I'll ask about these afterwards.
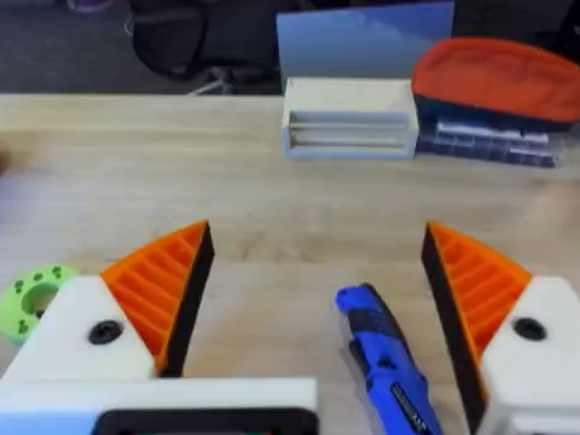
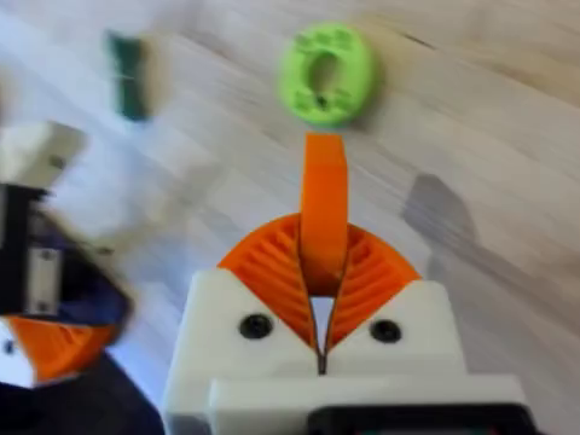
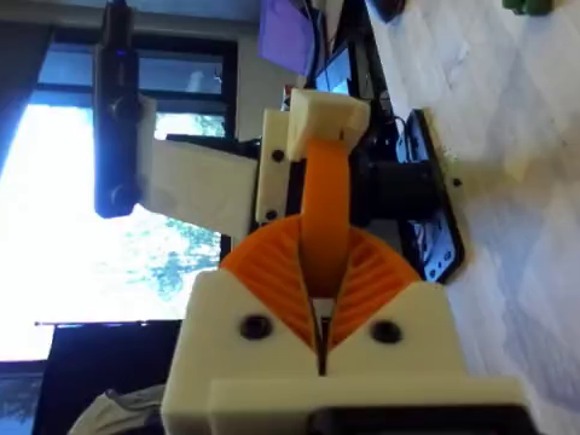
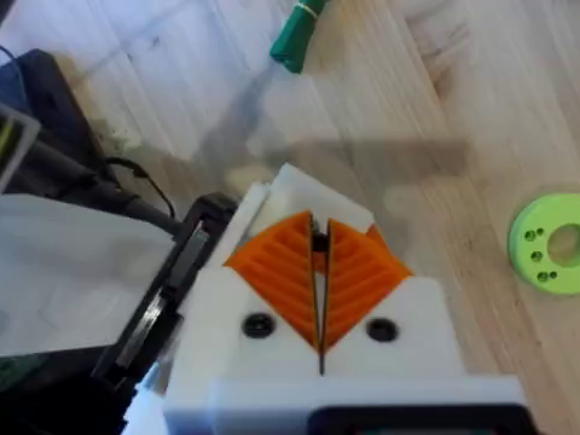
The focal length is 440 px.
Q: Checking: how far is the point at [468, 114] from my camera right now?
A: 0.372 metres
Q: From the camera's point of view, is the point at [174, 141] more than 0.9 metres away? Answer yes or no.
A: No
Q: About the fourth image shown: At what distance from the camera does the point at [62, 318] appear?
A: 0.170 metres
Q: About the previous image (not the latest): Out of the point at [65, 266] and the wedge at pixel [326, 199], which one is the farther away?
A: The point at [65, 266]
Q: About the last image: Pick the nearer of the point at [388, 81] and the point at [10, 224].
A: The point at [10, 224]
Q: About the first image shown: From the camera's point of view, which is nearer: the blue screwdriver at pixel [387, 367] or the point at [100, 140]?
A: The blue screwdriver at pixel [387, 367]
